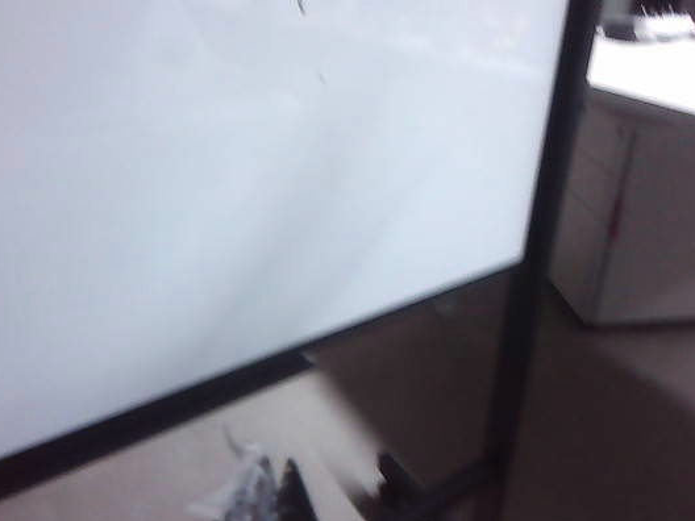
Between pixel (610, 66) and pixel (573, 390), the one that lies farther from the camera is pixel (573, 390).
The range from the camera to pixel (173, 436) is 1.41 metres.
Comparing pixel (309, 436) and pixel (105, 182), the more distant object is pixel (309, 436).
